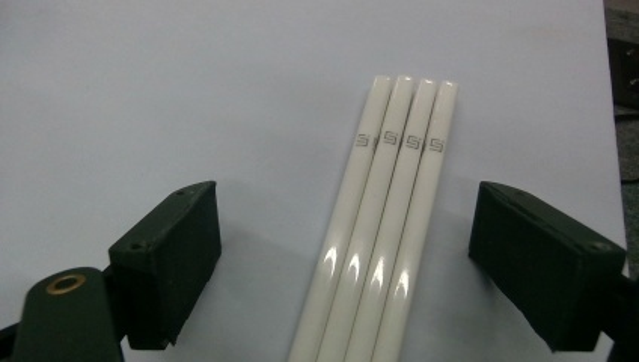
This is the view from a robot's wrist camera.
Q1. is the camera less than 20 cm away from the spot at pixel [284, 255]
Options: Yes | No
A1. Yes

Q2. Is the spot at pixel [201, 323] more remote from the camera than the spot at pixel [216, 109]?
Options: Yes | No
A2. No

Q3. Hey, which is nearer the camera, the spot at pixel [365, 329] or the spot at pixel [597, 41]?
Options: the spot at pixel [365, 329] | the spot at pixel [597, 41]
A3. the spot at pixel [365, 329]

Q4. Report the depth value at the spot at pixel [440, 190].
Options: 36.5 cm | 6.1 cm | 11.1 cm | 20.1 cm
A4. 11.1 cm

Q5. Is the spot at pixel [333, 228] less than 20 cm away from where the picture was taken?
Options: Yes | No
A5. Yes

